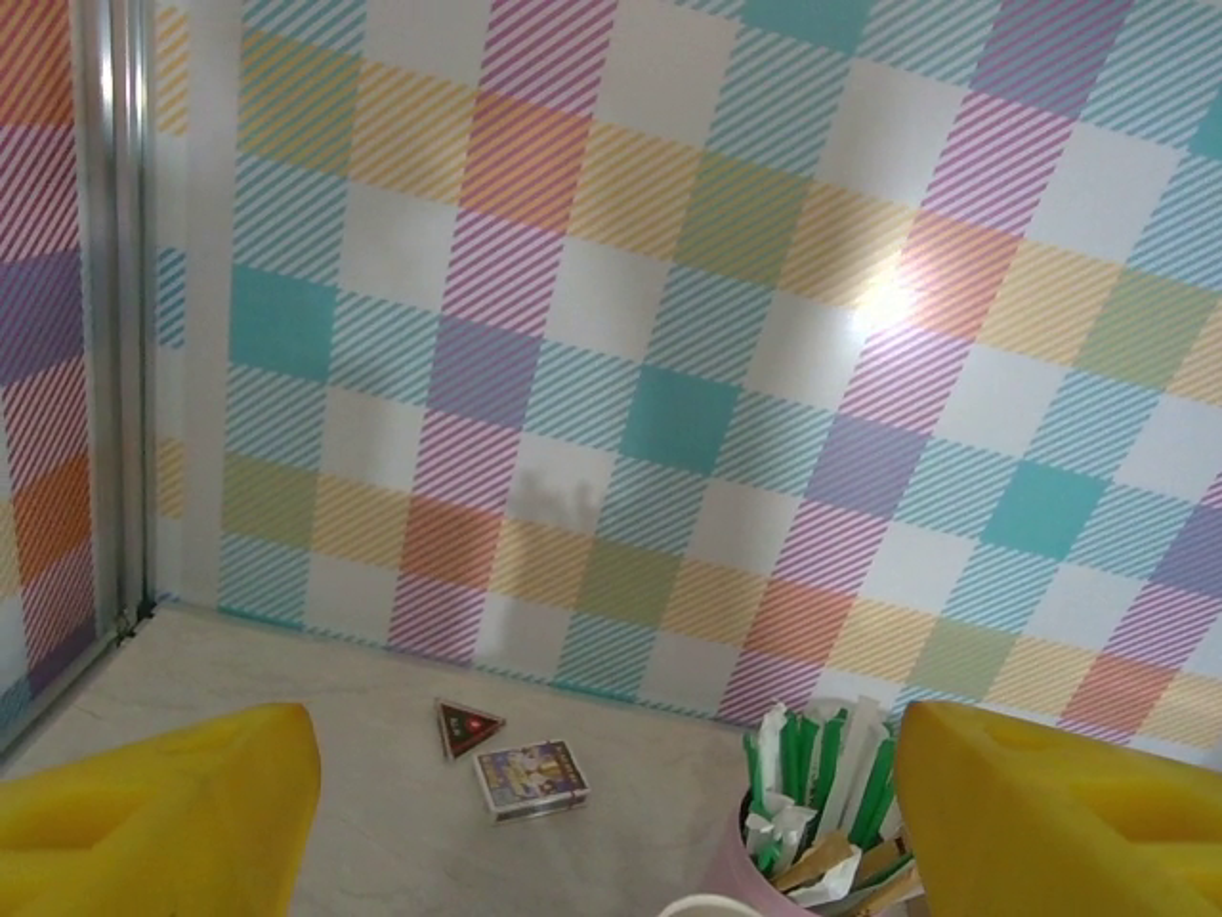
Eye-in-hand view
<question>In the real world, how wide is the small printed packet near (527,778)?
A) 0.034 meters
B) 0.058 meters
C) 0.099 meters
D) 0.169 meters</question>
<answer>B) 0.058 meters</answer>
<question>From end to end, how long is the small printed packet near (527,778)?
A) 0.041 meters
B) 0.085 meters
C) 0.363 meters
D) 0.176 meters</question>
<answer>B) 0.085 meters</answer>
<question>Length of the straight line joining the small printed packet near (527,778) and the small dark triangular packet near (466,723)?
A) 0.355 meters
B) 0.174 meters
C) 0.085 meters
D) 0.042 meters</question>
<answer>C) 0.085 meters</answer>
